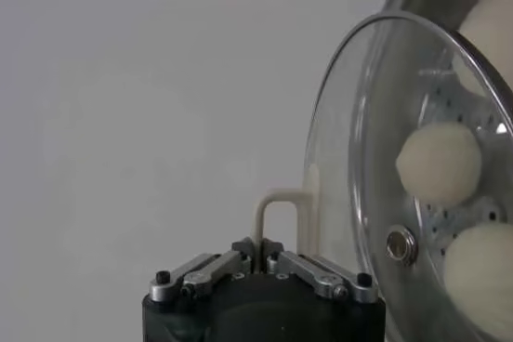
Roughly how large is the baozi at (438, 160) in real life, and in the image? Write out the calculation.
True size ~ 6.8 cm
Opposite edges: (424, 126), (457, 205)
Size in the image = sqrt((457 - 424)**2 + (205 - 126)**2) = 86 px
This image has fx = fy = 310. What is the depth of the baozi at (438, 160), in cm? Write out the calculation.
Depth = focal length * true size / size in the image = 310 * 6.8 / 86 = 24.5 cm
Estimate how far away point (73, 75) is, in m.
0.51
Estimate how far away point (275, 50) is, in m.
0.51
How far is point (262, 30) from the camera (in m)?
0.51
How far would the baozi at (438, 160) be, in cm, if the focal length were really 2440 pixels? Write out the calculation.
Depth = focal length * true size / size in the image = 2440 * 6.8 / 86 = 192.9 cm
